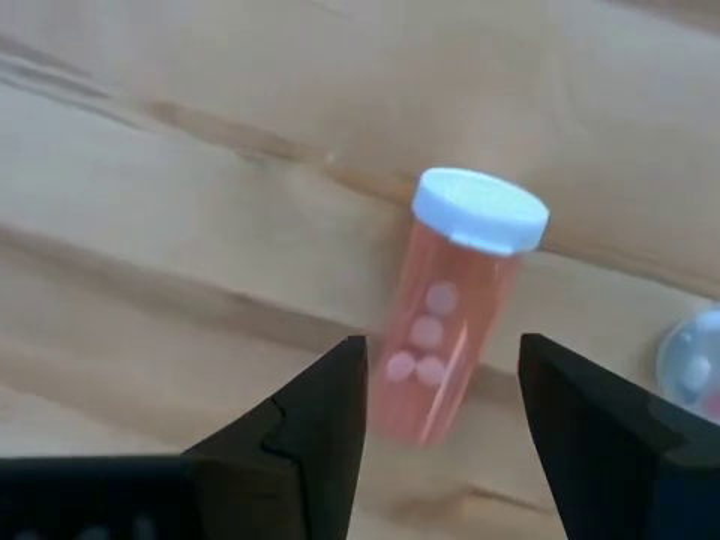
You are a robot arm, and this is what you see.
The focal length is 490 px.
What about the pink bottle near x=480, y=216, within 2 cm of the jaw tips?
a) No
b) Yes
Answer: a
